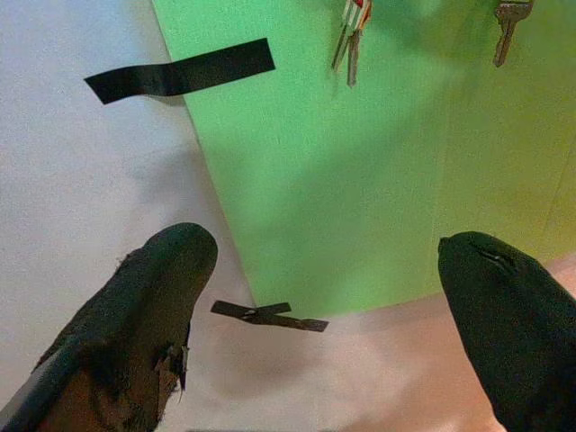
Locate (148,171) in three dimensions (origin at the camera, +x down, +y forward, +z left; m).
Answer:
(-0.029, 0.243, 0.095)

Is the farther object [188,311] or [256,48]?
[256,48]

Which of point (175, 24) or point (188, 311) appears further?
point (175, 24)

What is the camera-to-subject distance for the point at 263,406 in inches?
17.43

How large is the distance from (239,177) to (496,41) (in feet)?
0.594

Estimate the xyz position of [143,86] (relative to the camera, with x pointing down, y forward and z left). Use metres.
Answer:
(-0.074, 0.212, 0.085)

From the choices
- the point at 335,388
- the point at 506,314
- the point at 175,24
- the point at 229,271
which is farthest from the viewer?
the point at 335,388

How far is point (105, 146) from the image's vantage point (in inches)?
8.97

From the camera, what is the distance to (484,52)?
22.4cm

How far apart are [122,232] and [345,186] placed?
6.54 inches

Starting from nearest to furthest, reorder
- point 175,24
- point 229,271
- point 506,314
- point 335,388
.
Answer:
point 506,314 < point 175,24 < point 229,271 < point 335,388

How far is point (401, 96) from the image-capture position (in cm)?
23.6

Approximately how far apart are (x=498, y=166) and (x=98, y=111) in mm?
282

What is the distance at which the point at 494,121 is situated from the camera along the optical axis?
25.7 cm

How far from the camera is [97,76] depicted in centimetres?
20.4

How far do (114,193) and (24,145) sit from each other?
0.185ft

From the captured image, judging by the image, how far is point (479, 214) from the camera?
0.309 m

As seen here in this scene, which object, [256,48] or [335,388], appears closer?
[256,48]

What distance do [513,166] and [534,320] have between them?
0.261 m

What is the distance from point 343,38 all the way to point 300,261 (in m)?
0.174

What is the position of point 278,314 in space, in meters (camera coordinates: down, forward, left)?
(0.094, 0.348, 0.012)

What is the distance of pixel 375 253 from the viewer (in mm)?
320

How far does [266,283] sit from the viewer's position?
0.319 m
